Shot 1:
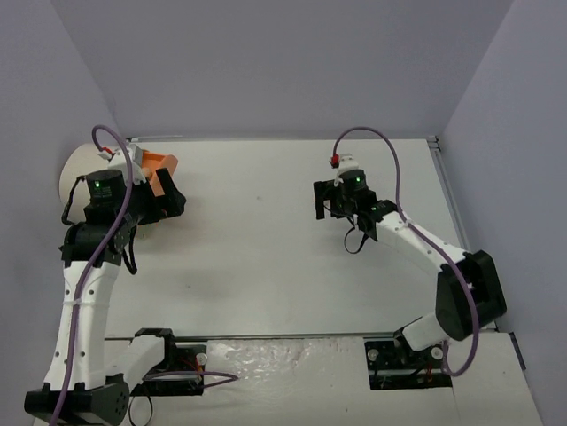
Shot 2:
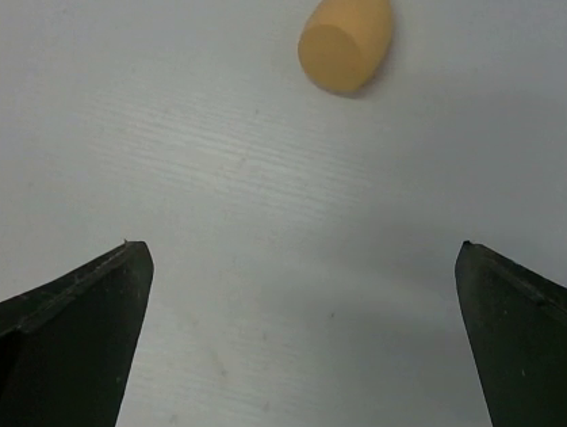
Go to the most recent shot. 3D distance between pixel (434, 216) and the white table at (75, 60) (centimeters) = 20.5
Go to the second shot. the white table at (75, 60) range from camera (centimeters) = 28.2
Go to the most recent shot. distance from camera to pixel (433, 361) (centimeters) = 26.4
